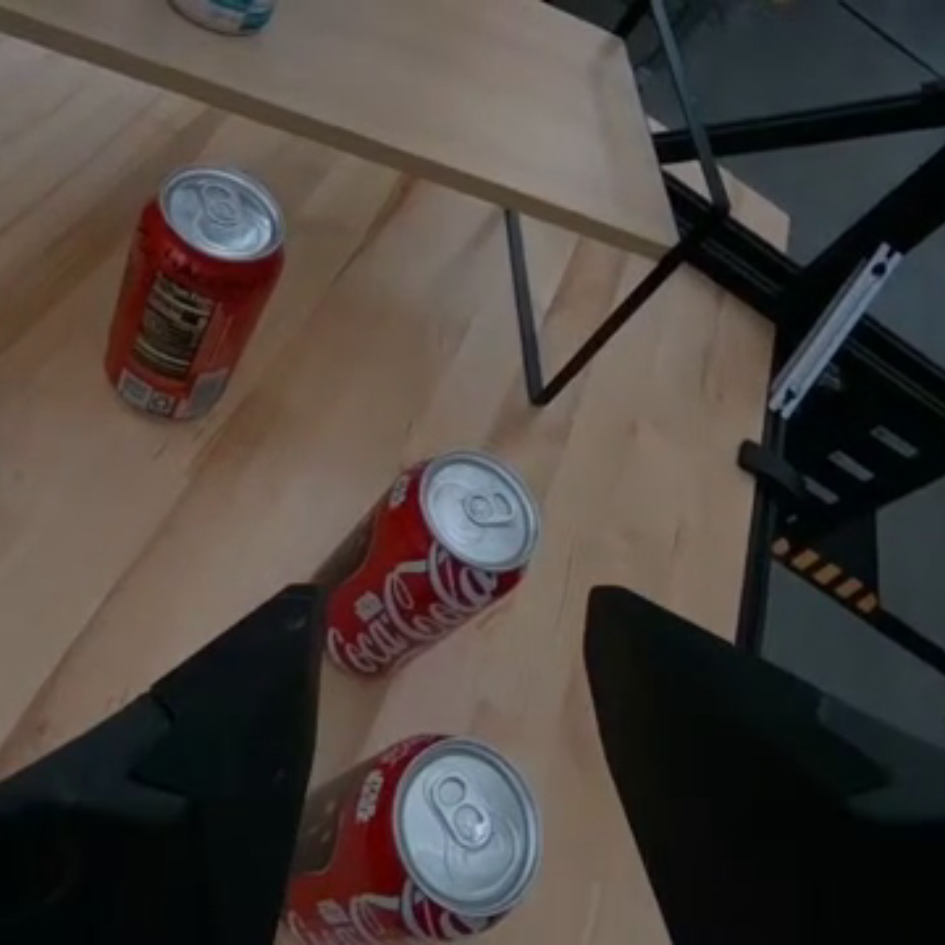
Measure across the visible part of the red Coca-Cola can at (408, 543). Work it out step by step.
Physical size ≈ 6.0 cm
Opposite edges: (380, 500), (461, 623)
Apparent size = sqrt((461 - 380)^2 + (623 - 500)^2) = 147 px
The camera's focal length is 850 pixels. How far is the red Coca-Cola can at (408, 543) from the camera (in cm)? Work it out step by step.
Distance from the camera = focal length * physical size / apparent size = 850 * 6.0 / 147 = 34.7 cm
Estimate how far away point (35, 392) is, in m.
0.422
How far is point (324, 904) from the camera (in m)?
0.302
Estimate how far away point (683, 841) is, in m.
0.081
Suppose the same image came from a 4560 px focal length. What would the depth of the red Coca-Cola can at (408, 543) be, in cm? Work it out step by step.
Distance from the camera = focal length * physical size / apparent size = 4560 * 6.0 / 147 = 186.1 cm
